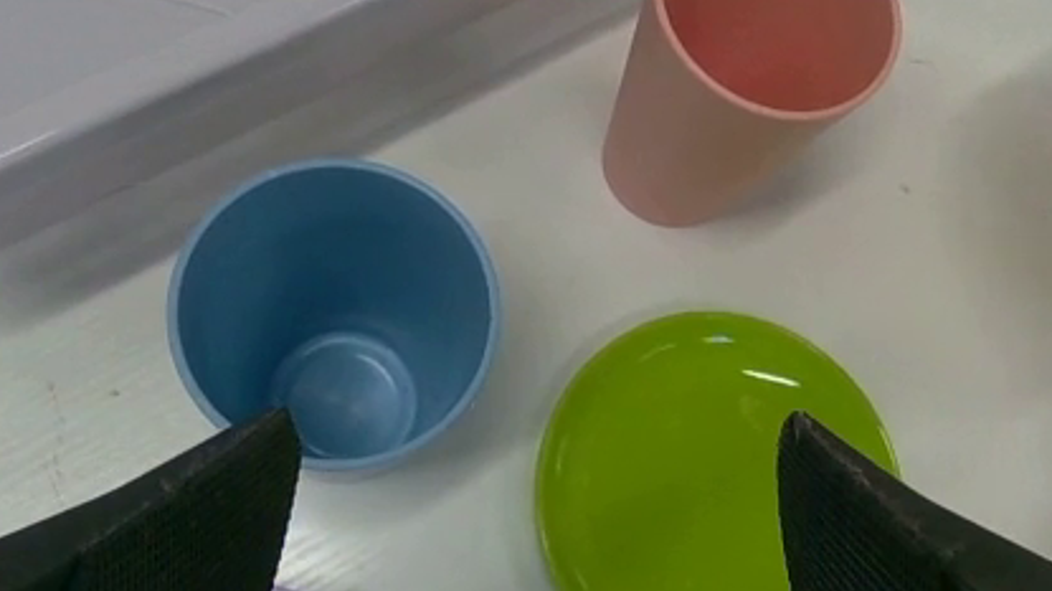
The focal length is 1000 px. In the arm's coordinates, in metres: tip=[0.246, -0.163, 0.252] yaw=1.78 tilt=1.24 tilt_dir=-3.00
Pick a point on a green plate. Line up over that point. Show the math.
Green plate: pixel (657, 483)
Going straight down, the gripper lands at: (421, 578)
Offset right in the picture ≈ 0.090 m
Offset up in the picture ≈ 0.039 m
Picture right, in the arm's axes = (cos(yaw), sin(yaw)) = (cos(1.78), sin(1.78)) = (-0.208, 0.978)
Picture up, in the arm's axes = (-sin(yaw), cos(yaw)) = (-0.978, -0.208)
Move = offset right × picture right + offset up × picture up = 0.090 × (-0.208, 0.978) + 0.039 × (-0.978, -0.208) = (-0.057, 0.080) m
Goal = tip + move = (0.246, -0.163) + (-0.057, 0.080) = (0.189, -0.083) m
Distance to move = √((-0.057)² + 0.080²) = 0.098 m
Lined up before the move (within 0.02 m)? 0.098 ≥ 0.02, so no
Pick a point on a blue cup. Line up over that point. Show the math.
Blue cup: pixel (335, 287)
Going straight down, the gripper lands at: (421, 578)
Offset right in the picture ≈ -0.039 m
Offset up in the picture ≈ 0.094 m
Picture right, in the arm's axes = (cos(yaw), sin(yaw)) = (cos(1.78), sin(1.78)) = (-0.208, 0.978)
Picture up, in the arm's axes = (-sin(yaw), cos(yaw)) = (-0.978, -0.208)
Move = offset right × picture right + offset up × picture up = -0.039 × (-0.208, 0.978) + 0.094 × (-0.978, -0.208) = (-0.084, -0.058) m
Goal = tip + move = (0.246, -0.163) + (-0.084, -0.058) = (0.162, -0.221) m
Distance to move = √((-0.084)² + (-0.058)²) = 0.102 m
Lined up before the move (within 0.02 m)? 0.102 ≥ 0.02, so no
